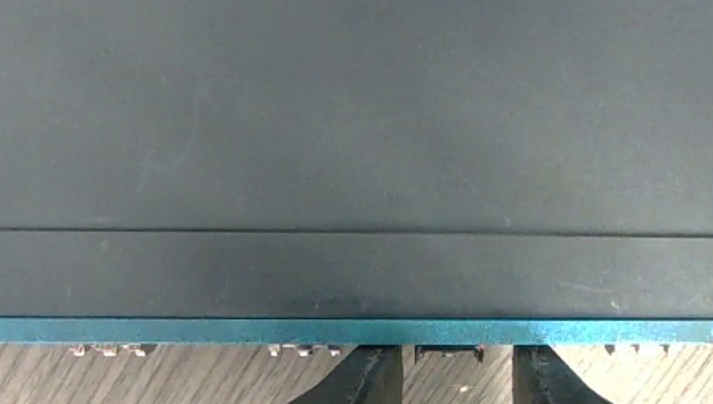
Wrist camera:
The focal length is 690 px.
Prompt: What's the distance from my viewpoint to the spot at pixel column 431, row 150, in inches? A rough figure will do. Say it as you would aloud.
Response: five inches

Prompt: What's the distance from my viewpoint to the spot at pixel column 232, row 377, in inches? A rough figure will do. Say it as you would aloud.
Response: seven inches

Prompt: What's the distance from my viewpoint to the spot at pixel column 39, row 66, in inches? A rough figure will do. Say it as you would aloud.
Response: five inches

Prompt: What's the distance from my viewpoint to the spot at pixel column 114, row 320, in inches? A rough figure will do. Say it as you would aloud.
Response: five inches

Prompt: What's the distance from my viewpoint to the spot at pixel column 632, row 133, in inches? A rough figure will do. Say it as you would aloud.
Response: five inches

